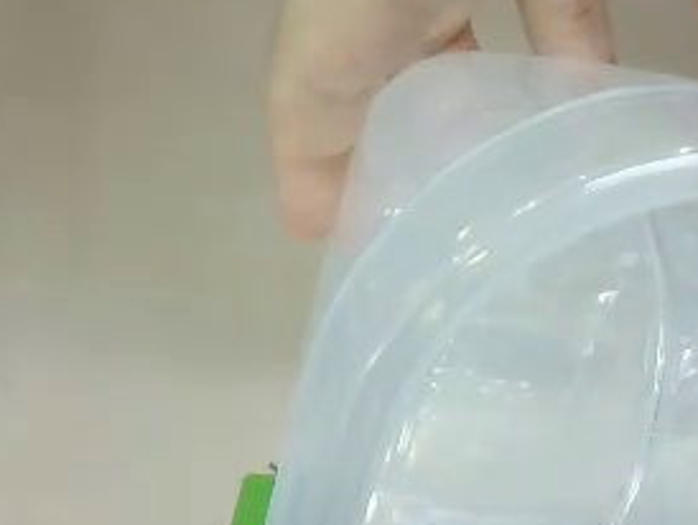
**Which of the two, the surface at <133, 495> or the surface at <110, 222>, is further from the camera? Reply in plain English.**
It would be the surface at <133, 495>.

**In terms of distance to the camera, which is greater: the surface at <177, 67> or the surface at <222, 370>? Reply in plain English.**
It would be the surface at <222, 370>.

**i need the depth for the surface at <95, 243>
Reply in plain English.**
About 35.4 cm from the camera.

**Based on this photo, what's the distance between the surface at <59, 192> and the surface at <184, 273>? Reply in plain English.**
Estimated: 6.0 cm.

